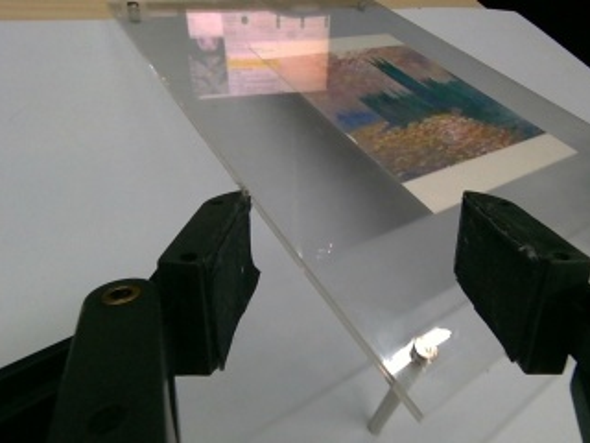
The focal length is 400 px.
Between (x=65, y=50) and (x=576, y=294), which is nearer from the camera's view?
(x=576, y=294)

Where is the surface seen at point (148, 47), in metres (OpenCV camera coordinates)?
(-0.100, -0.120, 0.283)

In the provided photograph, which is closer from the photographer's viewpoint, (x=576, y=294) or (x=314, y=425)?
(x=576, y=294)

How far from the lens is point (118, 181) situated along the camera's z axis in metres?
0.218

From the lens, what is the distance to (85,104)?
24.6 cm

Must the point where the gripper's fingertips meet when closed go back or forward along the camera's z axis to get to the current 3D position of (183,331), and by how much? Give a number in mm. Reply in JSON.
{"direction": "back", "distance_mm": 30}

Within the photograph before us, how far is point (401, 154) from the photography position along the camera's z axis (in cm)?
20.7

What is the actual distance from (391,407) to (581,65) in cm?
52.8

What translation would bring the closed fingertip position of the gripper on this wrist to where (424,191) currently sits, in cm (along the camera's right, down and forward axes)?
(4.9, -1.0, 8.2)

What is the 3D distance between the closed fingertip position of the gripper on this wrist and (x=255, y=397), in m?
0.104

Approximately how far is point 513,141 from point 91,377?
9.77 inches

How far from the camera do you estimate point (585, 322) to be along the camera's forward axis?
6.9cm

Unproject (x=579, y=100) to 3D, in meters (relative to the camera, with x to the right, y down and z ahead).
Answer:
(0.312, -0.133, 0.410)

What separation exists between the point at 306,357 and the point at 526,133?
0.193 meters

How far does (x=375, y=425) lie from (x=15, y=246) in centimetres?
17.5

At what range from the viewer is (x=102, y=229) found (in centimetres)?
20.0

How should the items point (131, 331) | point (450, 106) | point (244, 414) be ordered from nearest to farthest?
point (131, 331)
point (244, 414)
point (450, 106)

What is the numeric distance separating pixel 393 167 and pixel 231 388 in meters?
0.127

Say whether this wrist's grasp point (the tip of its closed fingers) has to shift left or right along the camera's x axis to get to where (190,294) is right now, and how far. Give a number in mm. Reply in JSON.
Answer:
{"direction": "left", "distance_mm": 32}

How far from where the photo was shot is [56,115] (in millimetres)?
236

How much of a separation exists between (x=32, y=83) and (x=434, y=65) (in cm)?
26.6

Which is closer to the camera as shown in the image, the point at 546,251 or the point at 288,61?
the point at 546,251

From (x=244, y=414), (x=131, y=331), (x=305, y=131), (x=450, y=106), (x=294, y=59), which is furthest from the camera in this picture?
(x=294, y=59)

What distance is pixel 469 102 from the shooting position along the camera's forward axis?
0.850 feet

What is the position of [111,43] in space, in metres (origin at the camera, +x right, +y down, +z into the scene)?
(-0.125, -0.122, 0.285)

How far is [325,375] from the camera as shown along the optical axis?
7.06 inches

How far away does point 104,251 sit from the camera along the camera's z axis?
19.4cm
